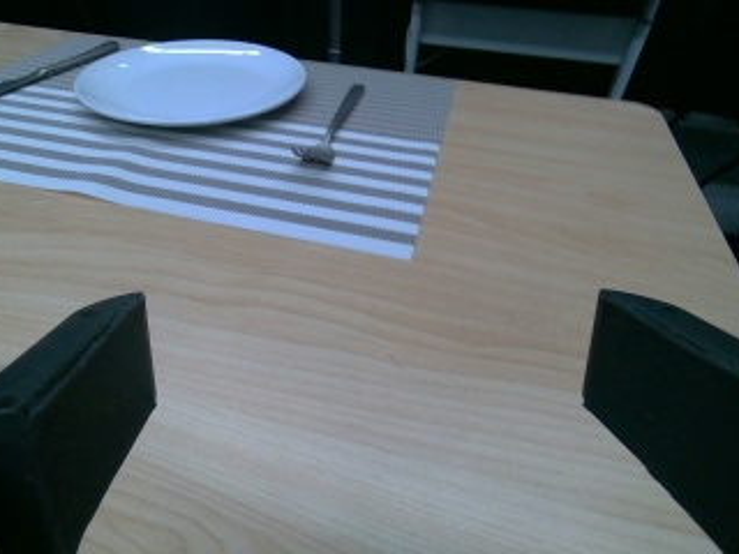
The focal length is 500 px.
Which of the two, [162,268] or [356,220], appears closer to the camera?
[162,268]

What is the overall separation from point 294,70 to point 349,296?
294 mm

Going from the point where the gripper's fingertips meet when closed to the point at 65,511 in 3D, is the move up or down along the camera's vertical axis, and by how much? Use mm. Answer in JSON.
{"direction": "down", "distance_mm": 21}

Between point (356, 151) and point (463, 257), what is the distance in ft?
0.453

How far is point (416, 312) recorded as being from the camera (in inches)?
10.29

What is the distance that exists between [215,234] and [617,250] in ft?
0.804

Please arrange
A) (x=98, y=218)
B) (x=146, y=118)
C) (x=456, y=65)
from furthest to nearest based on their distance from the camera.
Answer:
(x=456, y=65) → (x=146, y=118) → (x=98, y=218)

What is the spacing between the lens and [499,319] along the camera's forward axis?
26.3 centimetres

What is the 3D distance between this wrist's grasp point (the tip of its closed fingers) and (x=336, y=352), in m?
0.128

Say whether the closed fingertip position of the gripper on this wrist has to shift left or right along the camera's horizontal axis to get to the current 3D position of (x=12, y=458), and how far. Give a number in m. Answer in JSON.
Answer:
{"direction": "left", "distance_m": 0.039}

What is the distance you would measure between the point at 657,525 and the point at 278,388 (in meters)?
0.153

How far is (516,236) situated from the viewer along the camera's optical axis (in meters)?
0.320

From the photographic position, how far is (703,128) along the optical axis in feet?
7.182

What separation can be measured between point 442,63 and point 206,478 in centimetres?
227.7

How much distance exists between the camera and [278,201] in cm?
32.7

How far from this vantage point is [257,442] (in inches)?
7.79

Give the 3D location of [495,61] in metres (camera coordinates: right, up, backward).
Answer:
(0.527, 0.914, -2.171)

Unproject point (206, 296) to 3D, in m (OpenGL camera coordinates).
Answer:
(-0.085, -0.010, -0.255)

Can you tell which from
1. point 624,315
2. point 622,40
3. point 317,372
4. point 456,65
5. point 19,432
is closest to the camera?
point 19,432

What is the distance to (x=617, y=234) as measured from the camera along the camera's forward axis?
1.093ft

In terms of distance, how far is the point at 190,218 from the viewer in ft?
1.006

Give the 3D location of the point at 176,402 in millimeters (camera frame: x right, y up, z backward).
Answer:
(-82, -54, -207)

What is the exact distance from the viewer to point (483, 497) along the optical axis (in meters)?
0.192

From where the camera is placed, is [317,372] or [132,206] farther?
[132,206]

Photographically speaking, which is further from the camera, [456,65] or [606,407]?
[456,65]

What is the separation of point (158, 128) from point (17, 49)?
0.906 ft

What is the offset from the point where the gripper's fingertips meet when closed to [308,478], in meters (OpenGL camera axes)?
(-0.022, -0.068, -0.076)
